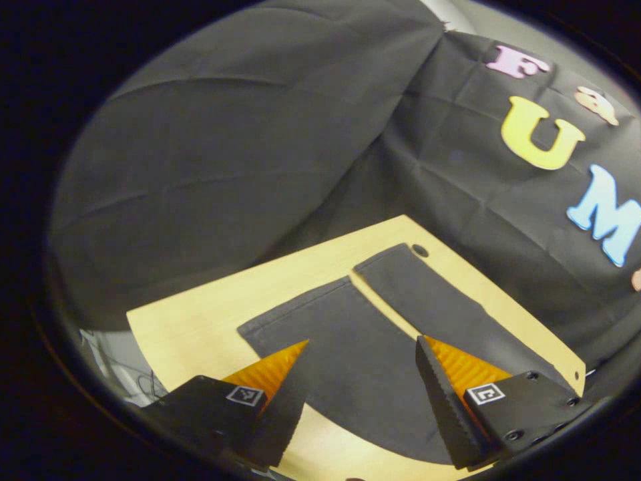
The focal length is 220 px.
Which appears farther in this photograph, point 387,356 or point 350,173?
point 350,173

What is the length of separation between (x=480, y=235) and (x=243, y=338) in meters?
0.830

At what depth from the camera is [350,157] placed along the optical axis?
1014 millimetres

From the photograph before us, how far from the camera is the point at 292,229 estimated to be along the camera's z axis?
3.689 ft

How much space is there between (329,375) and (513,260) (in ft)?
2.496

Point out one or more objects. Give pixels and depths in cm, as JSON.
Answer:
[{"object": "cuffs", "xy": [396, 257], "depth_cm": 47.3}, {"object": "pale wooden table", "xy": [201, 321], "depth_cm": 24.1}]

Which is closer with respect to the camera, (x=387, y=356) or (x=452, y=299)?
(x=387, y=356)

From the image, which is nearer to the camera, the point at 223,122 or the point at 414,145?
the point at 223,122

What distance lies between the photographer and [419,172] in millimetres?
849

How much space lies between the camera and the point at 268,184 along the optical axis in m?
0.855

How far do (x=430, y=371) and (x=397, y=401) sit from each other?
7.64 inches

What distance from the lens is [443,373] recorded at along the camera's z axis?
76 mm

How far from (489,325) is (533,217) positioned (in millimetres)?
494

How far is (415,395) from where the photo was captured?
19.9 cm

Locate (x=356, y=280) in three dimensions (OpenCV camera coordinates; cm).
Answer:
(6.5, 8.6, 38.5)

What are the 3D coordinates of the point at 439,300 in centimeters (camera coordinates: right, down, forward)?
(24.4, 14.6, 37.5)

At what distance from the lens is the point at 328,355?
0.248 metres

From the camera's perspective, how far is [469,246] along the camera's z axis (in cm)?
68.0
